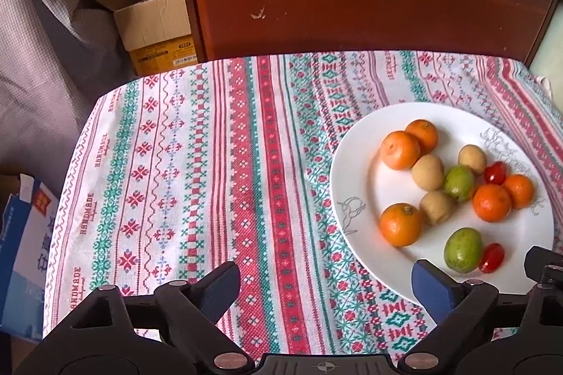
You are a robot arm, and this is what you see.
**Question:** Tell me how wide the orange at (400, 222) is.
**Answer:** approximately 3.0 cm

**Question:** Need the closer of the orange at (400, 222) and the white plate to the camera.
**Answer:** the orange

